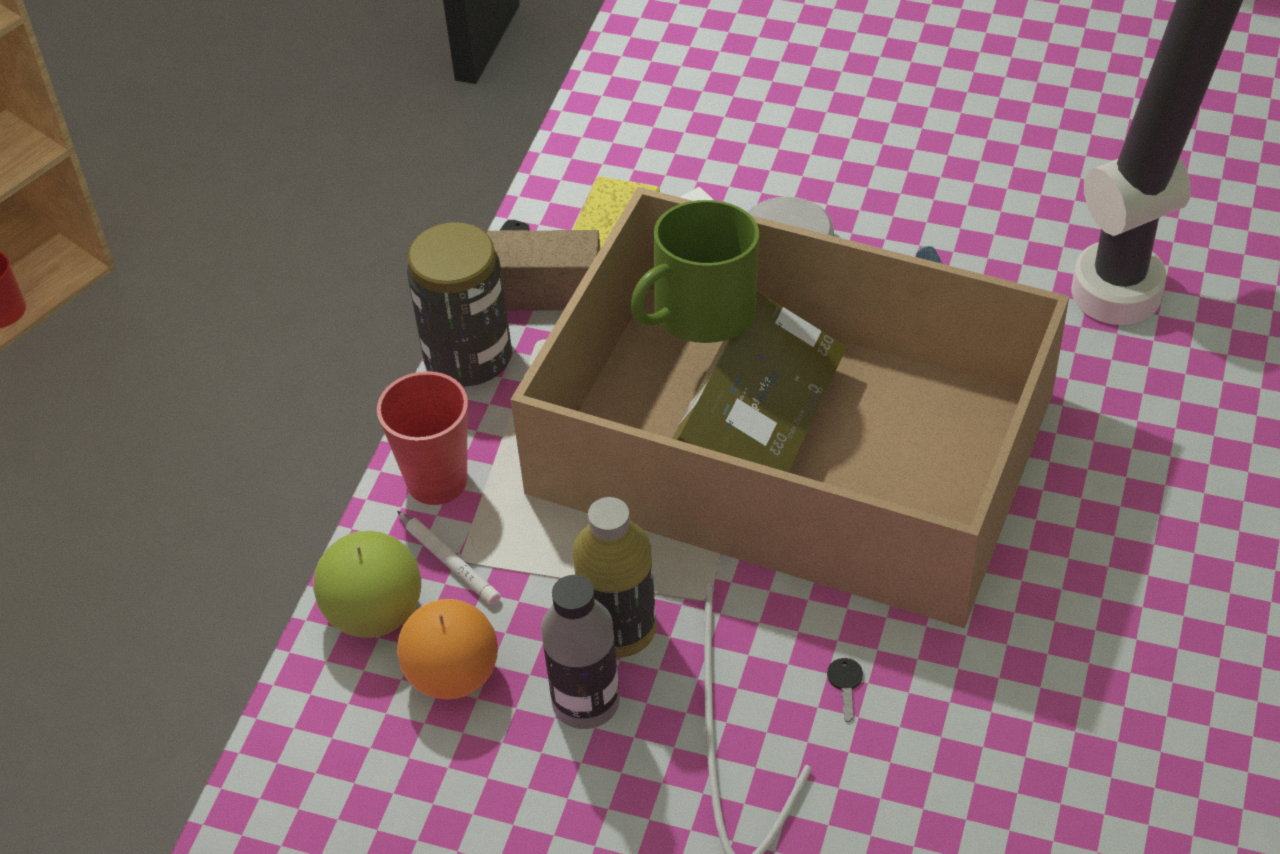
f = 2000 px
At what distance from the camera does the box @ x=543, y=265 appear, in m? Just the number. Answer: 1.8
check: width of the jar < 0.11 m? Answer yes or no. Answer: Yes
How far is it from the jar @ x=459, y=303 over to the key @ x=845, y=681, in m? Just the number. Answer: 0.4
